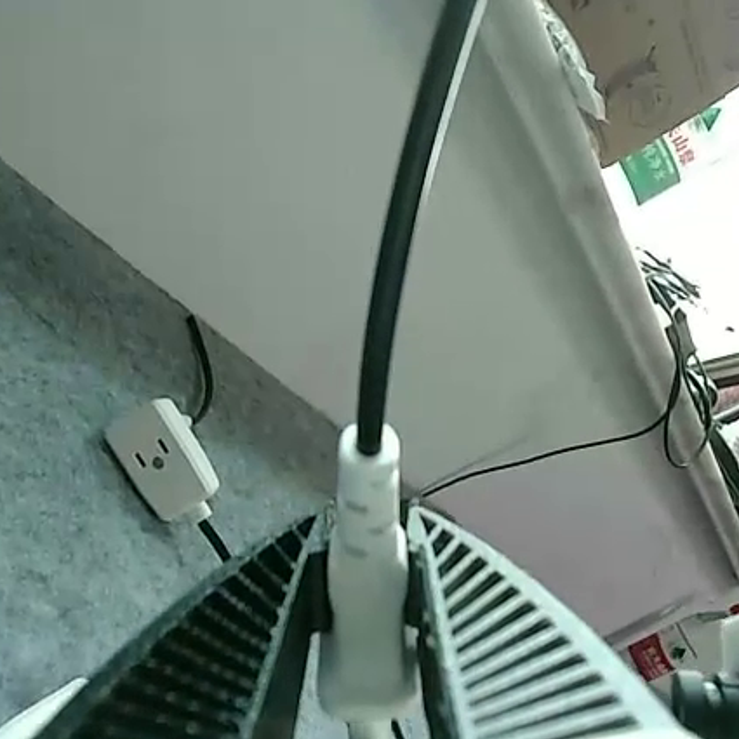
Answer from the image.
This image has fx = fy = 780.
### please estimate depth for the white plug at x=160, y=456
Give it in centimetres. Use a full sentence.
From the viewpoint of this photo, the white plug at x=160, y=456 is 35.1 centimetres away.

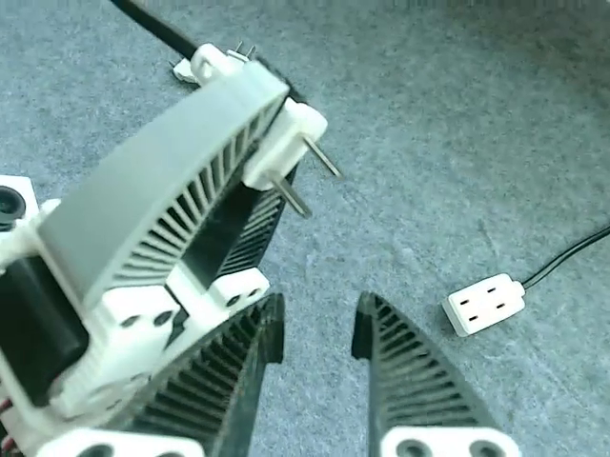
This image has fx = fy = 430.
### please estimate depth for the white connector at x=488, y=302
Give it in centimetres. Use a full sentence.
From the viewpoint of this photo, the white connector at x=488, y=302 is 31.0 centimetres away.

